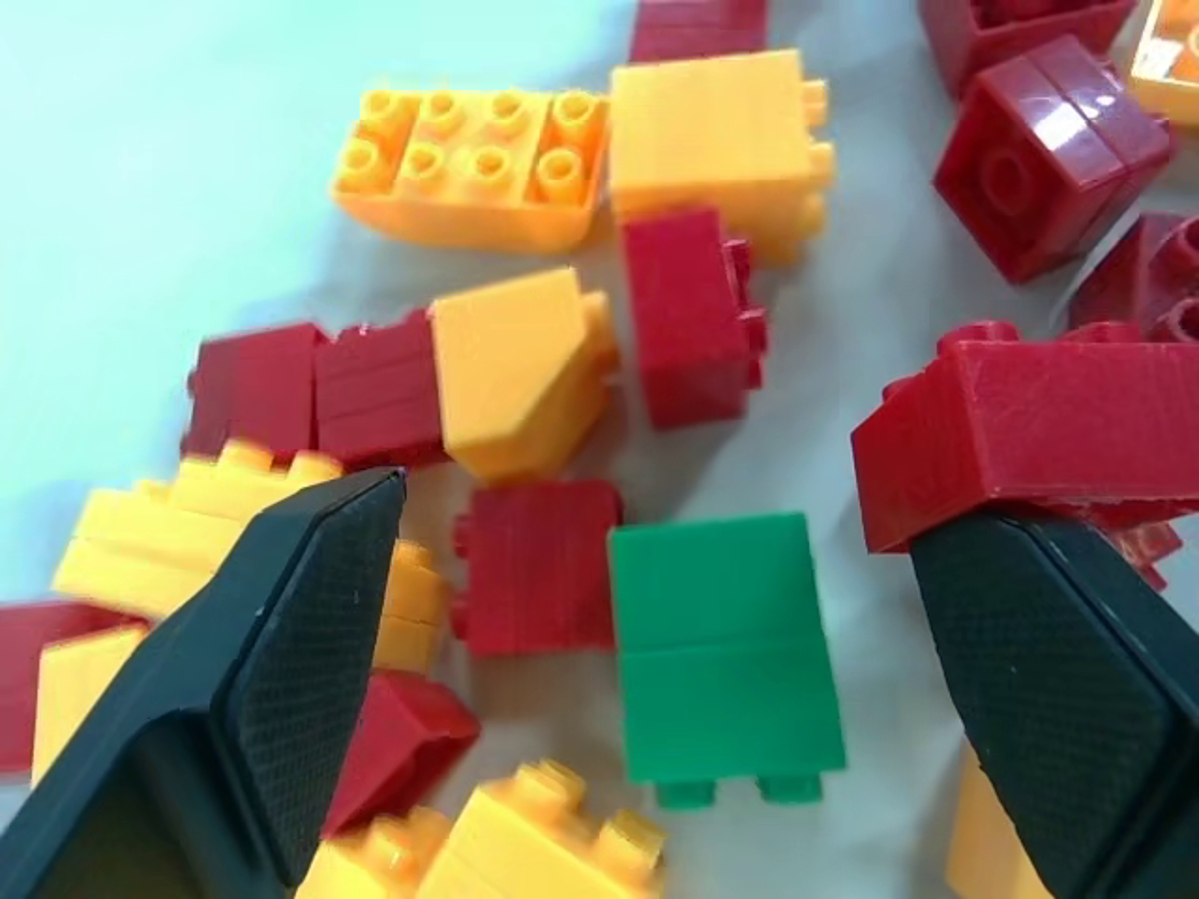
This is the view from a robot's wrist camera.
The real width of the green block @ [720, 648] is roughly 0.029 m.
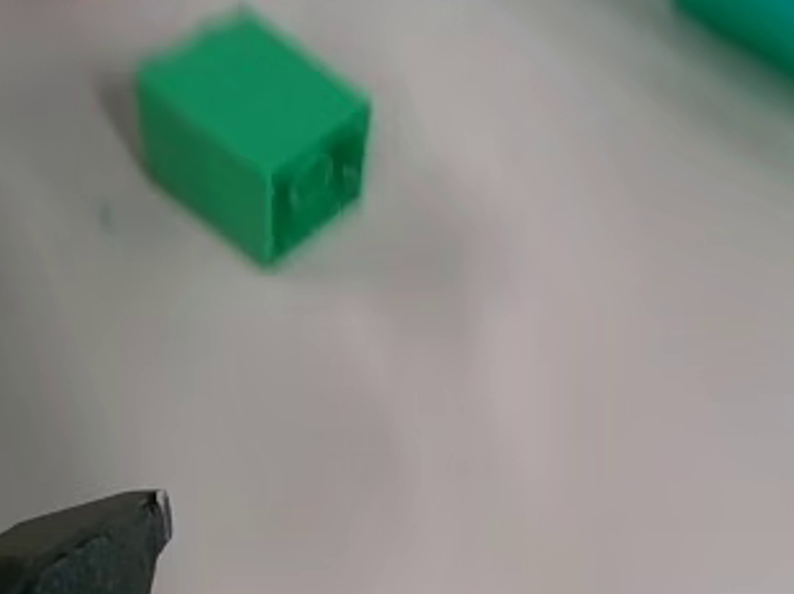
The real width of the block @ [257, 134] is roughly 0.050 m.
